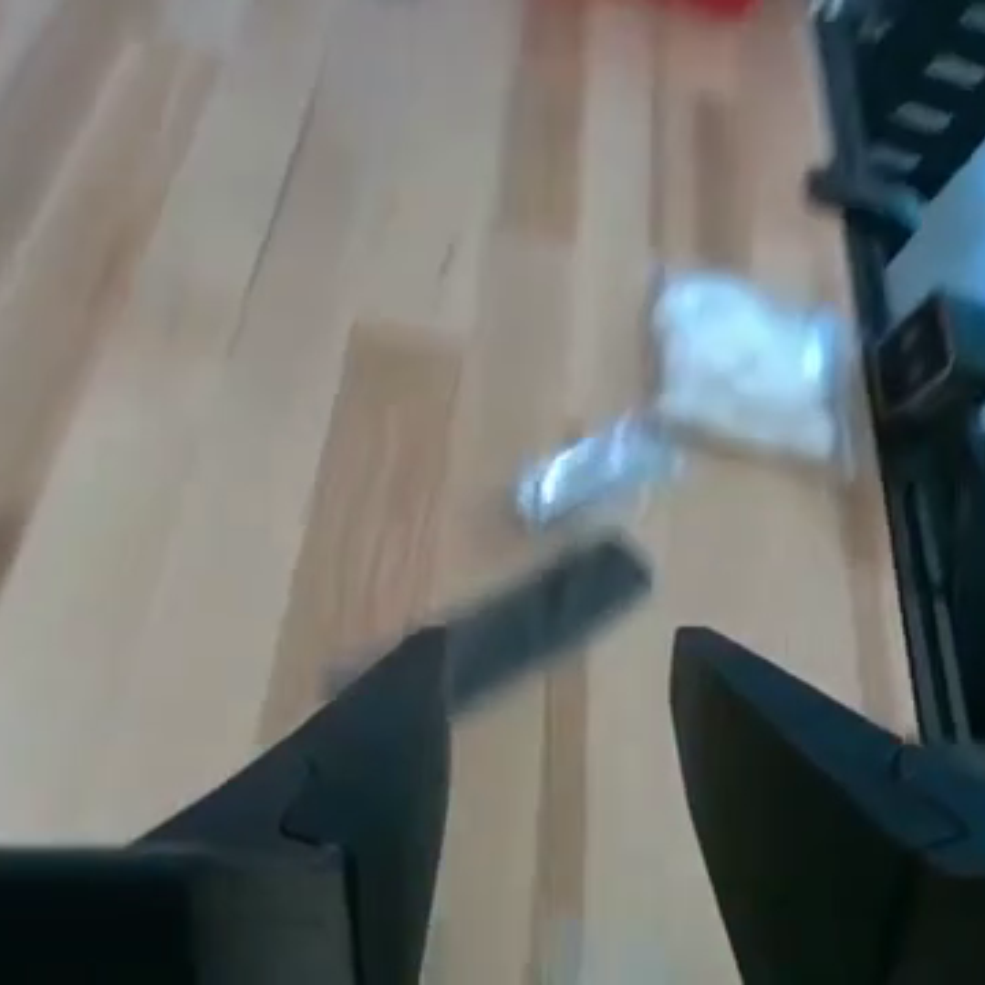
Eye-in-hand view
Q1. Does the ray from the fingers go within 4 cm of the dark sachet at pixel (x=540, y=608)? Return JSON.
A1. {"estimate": false}

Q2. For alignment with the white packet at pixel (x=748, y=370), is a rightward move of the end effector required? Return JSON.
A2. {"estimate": true}

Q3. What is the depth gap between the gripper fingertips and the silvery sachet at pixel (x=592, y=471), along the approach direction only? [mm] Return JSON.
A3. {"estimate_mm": 240}

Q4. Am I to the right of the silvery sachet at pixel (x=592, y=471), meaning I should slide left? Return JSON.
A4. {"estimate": false}

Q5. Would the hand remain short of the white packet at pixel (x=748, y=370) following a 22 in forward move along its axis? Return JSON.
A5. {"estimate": false}

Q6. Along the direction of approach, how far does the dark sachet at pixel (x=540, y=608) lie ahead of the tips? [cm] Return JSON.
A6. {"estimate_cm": 19.1}

